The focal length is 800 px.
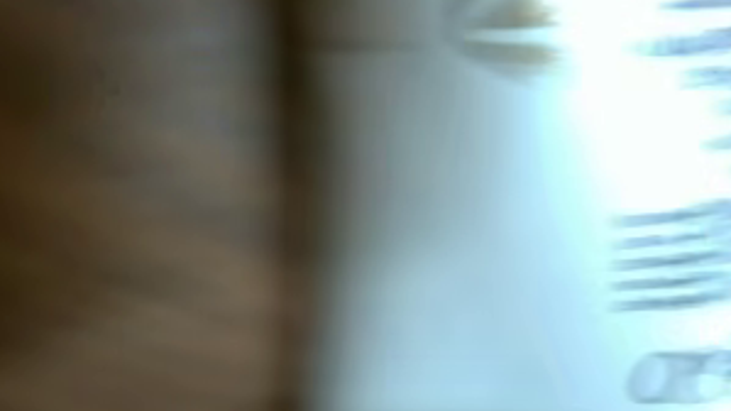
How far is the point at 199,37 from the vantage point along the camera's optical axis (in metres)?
0.096

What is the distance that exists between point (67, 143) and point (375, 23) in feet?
0.127

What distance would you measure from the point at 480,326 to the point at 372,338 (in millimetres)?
14

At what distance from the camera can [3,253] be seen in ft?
0.292

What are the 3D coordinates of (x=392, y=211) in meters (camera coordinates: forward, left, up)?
(0.102, -0.003, -0.001)

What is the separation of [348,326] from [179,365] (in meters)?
0.022

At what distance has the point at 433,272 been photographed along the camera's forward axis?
103 millimetres

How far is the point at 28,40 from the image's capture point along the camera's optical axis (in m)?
0.088

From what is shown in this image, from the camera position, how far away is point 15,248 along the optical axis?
0.089 metres

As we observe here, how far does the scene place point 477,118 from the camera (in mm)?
100

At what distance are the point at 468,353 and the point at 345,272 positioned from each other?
2.0cm

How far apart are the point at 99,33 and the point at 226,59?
15 mm

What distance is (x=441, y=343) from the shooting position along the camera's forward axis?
0.341 feet

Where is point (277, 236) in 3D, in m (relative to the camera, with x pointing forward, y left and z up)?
(0.102, 0.011, -0.004)

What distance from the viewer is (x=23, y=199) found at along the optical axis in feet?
0.293

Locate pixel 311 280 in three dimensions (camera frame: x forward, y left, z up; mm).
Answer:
(105, 7, -10)

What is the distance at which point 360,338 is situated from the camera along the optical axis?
0.104 meters
